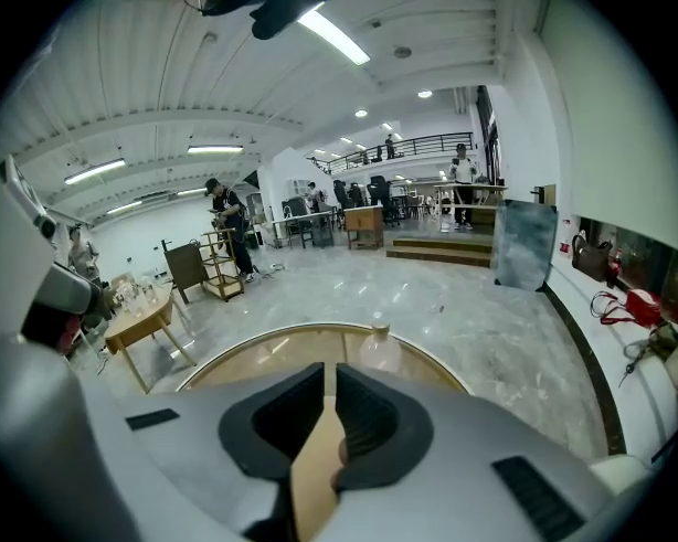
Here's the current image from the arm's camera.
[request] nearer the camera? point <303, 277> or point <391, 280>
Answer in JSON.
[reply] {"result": "point <391, 280>"}
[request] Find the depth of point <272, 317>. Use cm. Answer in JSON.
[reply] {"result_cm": 131}
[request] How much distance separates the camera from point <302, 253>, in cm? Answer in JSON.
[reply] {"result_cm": 347}
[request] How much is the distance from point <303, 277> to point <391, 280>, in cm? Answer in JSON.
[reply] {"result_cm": 108}
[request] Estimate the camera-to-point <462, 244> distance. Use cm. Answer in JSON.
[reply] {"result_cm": 205}
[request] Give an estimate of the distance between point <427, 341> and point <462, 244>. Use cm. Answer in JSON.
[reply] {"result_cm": 188}
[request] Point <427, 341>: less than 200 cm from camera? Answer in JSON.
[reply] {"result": true}
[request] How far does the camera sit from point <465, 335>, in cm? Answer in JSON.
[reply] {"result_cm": 84}
